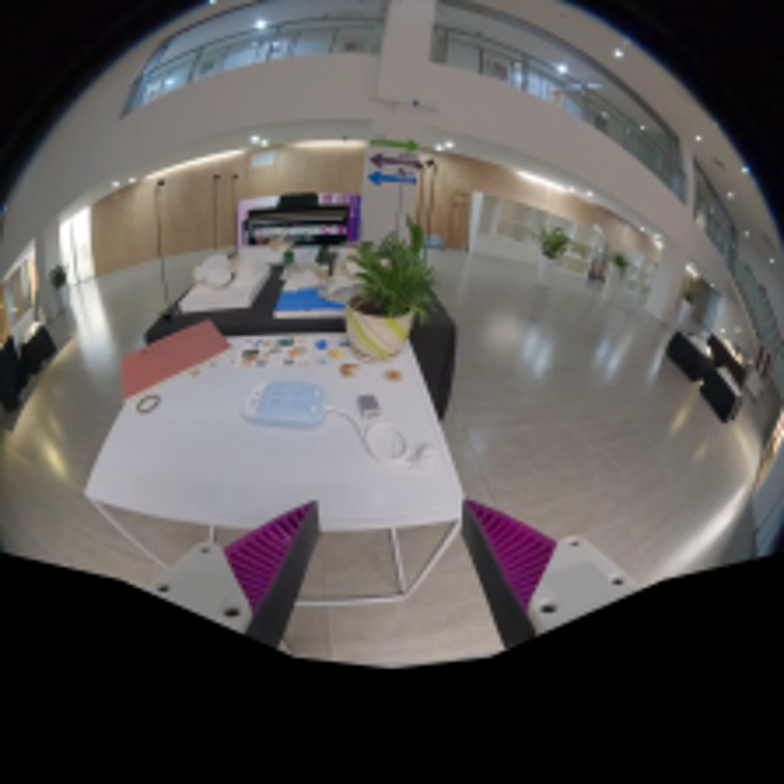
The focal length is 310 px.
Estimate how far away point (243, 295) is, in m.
1.092
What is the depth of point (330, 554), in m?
1.129
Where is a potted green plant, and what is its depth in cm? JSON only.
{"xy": [397, 285], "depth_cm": 69.2}
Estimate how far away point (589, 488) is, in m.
1.479
